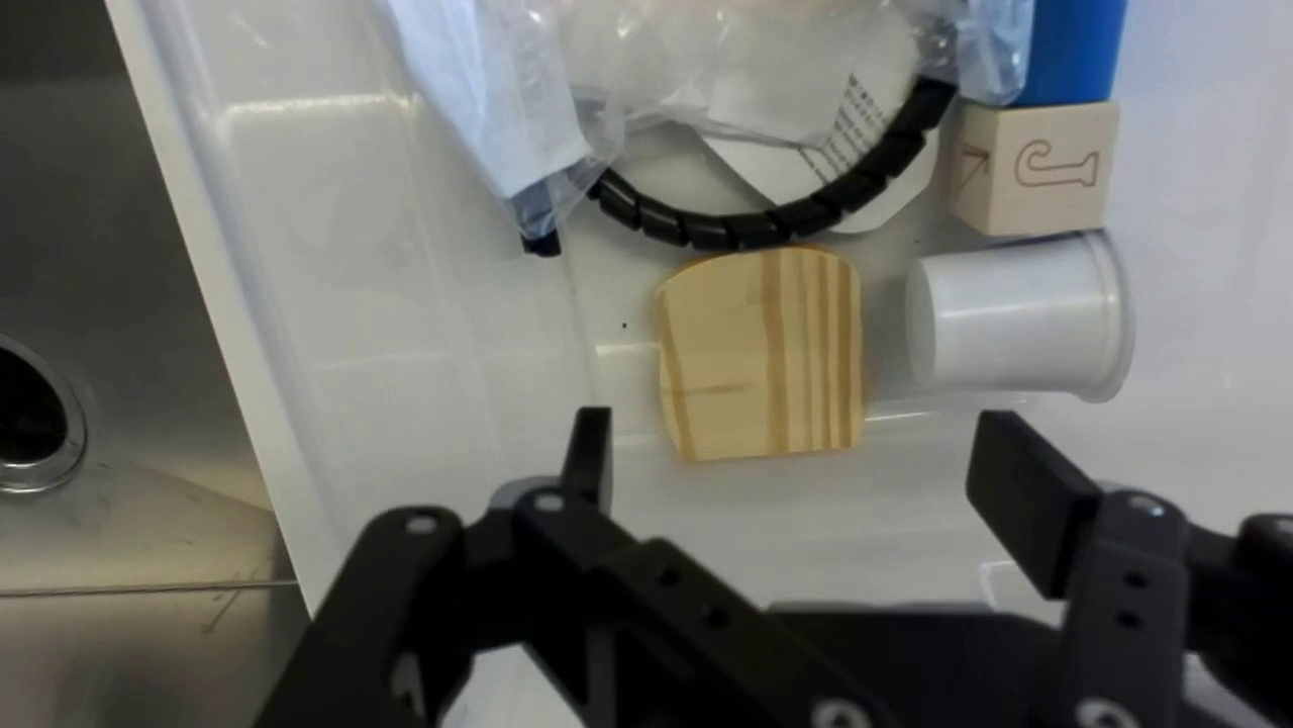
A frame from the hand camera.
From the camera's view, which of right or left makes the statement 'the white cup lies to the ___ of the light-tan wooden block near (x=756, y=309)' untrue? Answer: Left
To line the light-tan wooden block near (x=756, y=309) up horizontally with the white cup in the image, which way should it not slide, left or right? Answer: Left
